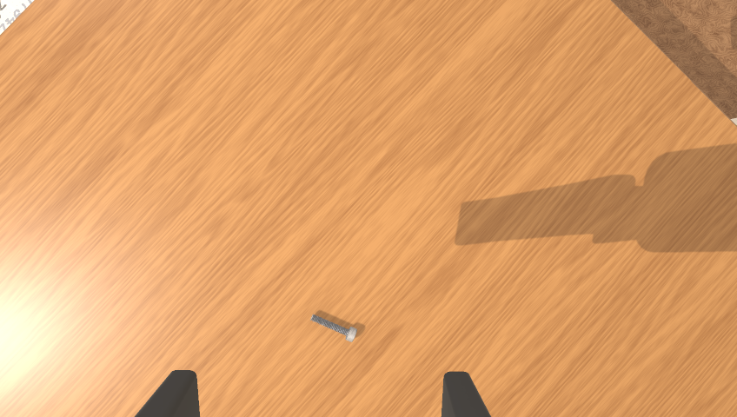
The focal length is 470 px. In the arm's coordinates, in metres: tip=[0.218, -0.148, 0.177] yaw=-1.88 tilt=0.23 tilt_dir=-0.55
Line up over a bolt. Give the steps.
Bolt: at (336, 327)
Going straight down, the gripper lands at: (328, 300)
Offset right in the picture ≈ 0.006 m
Offset up in the picture ≈ -0.014 m
Picture right, in the arm's axes = (cos(yaw), sin(yaw)) = (cos(-1.88), sin(-1.88)) = (-0.304, -0.953)
Picture up, in the arm's axes = (-sin(yaw), cos(yaw)) = (0.953, -0.304)
Move = offset right × picture right + offset up × picture up = 0.006 × (-0.304, -0.953) + (-0.014) × (0.953, -0.304) = (-0.015, -0.001) m
Goal = tip + move = (0.218, -0.148) + (-0.015, -0.001) = (0.203, -0.149) m
Length of the move = √((-0.015)² + (-0.001)²) = 0.015 m
Already lined up (within 0.02 m)? 0.015 < 0.02, so yes
